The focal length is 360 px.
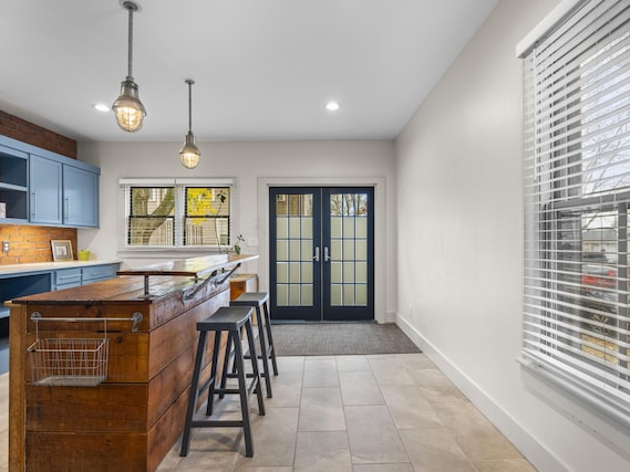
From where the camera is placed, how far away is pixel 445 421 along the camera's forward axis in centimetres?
241

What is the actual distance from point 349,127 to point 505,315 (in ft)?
10.7

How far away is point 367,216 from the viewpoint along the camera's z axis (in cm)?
541

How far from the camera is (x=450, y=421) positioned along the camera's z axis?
7.91ft

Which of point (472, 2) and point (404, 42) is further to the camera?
point (404, 42)

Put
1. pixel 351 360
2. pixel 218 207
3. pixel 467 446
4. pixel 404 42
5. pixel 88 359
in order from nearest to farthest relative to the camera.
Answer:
pixel 88 359 → pixel 467 446 → pixel 404 42 → pixel 351 360 → pixel 218 207

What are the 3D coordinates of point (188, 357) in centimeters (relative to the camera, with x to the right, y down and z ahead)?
(-84, 81, 239)

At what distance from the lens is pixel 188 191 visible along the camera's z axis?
17.5 ft

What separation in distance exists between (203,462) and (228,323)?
2.54 feet

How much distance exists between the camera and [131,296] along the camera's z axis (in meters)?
1.88

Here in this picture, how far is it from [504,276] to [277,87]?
2680mm

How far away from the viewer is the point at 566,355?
168 centimetres

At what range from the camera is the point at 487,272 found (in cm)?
245

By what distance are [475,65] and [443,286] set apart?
189 centimetres

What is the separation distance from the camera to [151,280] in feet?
8.72

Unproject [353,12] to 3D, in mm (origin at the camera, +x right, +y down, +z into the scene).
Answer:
(261, -1500, 2383)

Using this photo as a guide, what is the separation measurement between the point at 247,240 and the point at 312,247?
98cm

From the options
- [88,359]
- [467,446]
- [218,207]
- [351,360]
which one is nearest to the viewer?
[88,359]

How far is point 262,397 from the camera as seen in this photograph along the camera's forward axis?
2712mm

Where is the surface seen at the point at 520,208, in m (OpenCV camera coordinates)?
(1.19, -0.16, 2.03)

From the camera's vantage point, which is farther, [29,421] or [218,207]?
[218,207]

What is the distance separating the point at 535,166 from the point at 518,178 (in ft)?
0.56
